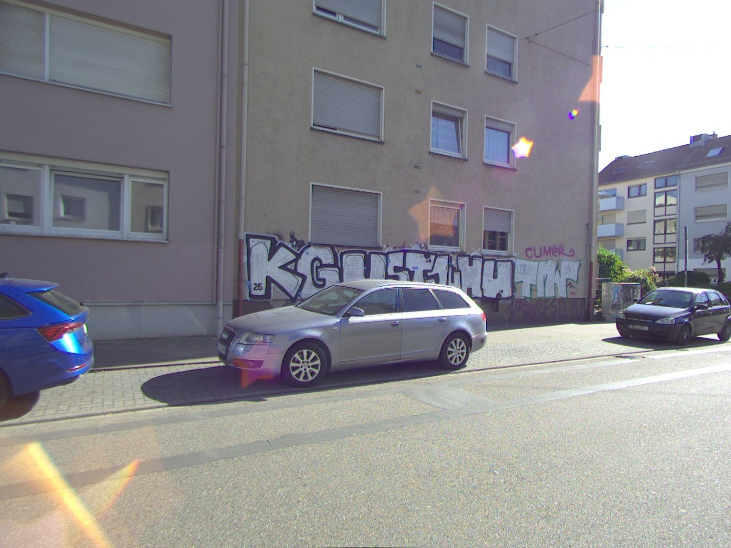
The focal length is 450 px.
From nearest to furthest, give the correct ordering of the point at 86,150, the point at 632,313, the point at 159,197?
the point at 86,150
the point at 159,197
the point at 632,313

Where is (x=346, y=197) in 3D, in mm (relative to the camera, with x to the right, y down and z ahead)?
(-500, -1915, 11838)

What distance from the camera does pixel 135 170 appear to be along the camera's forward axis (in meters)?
9.39

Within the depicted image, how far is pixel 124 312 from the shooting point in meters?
9.18

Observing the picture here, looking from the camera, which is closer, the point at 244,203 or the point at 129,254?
the point at 129,254

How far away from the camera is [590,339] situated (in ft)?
37.4

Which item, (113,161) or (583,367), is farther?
(113,161)

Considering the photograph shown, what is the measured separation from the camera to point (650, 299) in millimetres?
12442

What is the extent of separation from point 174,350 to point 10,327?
3331 mm

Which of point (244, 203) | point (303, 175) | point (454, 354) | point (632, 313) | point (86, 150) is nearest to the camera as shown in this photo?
point (454, 354)

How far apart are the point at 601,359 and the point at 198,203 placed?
8.89 metres

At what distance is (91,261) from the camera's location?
883cm

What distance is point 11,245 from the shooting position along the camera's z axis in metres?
8.24

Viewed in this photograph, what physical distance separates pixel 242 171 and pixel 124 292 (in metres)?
3.51

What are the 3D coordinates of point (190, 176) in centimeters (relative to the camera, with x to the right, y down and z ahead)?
(-376, -201, 970)

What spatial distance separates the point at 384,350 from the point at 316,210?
5292 mm

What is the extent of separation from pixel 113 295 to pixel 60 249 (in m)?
1.22

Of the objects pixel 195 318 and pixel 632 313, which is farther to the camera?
pixel 632 313

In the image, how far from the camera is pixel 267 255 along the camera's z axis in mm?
10726

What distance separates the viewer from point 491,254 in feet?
47.0

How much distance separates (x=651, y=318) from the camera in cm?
1153

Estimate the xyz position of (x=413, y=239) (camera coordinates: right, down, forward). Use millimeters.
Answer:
(1373, -928, 12763)

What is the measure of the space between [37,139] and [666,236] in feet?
169
